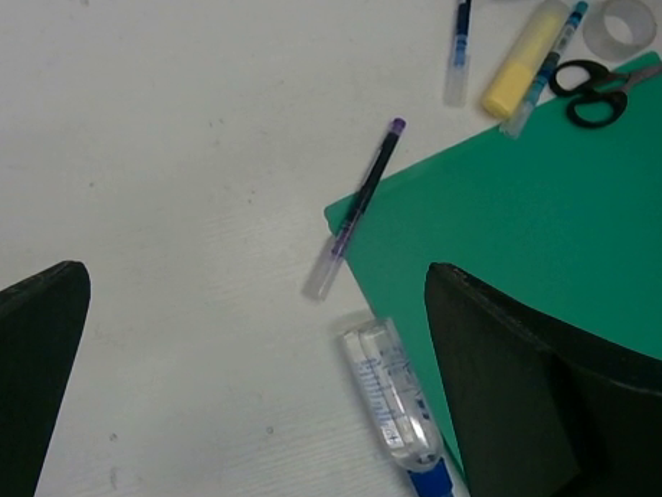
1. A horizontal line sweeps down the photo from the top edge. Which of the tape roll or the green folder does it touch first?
the tape roll
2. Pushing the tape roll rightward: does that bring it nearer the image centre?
no
